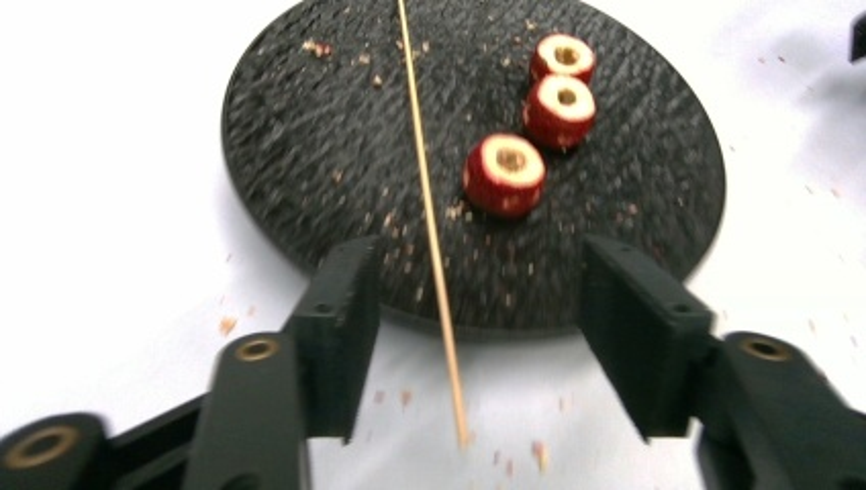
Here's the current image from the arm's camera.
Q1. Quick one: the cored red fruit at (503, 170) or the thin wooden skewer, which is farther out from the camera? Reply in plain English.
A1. Of the thin wooden skewer and the cored red fruit at (503, 170), the camera is farther from the thin wooden skewer.

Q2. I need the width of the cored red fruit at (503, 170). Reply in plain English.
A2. The estimated width of the cored red fruit at (503, 170) is 3.0 centimeters.

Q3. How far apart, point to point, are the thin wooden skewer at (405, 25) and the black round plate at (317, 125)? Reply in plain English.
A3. Going straight from the thin wooden skewer at (405, 25) to the black round plate at (317, 125) covers 8.0 centimeters.

